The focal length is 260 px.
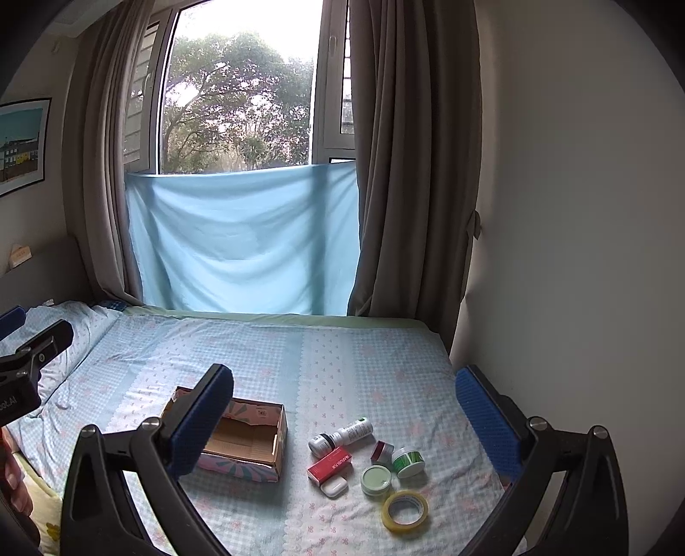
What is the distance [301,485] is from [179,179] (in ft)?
4.405

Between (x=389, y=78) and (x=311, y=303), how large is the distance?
1.093 meters

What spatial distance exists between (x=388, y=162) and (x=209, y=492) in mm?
1120

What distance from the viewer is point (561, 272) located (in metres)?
0.500

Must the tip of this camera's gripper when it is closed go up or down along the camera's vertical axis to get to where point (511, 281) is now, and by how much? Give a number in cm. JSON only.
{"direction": "up", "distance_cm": 7.4}

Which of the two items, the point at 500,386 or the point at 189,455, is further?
the point at 500,386

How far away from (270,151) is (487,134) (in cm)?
93.9

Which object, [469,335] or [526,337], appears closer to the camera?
[526,337]

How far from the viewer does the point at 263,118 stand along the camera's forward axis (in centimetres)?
97.0

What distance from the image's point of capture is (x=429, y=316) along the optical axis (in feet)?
3.815

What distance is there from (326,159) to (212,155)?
21.94 inches

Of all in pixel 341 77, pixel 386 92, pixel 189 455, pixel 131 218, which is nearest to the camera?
pixel 189 455

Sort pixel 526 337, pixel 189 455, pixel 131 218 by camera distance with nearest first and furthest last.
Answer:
pixel 189 455
pixel 526 337
pixel 131 218

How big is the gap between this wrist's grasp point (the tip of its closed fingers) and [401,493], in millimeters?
509

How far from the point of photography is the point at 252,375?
788mm

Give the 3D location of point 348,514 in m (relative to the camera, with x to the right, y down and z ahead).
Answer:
(0.010, 0.473, 0.410)

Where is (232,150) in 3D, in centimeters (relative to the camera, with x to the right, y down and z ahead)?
(-52.2, -66.7, 102.1)

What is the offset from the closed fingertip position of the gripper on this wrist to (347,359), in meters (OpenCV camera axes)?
(0.012, 0.193, 0.748)

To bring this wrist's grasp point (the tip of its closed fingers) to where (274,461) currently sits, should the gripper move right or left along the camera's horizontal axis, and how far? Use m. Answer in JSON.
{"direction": "left", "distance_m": 0.143}

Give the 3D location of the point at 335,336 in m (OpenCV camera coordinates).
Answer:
(-0.032, 0.167, 0.987)

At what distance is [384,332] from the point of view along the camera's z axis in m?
1.008

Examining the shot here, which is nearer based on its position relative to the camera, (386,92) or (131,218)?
(386,92)

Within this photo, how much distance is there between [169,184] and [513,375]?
166.5cm

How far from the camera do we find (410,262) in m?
1.038

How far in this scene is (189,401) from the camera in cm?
7.8

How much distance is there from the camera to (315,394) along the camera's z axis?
2.417 feet

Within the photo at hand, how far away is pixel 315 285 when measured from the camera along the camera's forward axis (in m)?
1.299
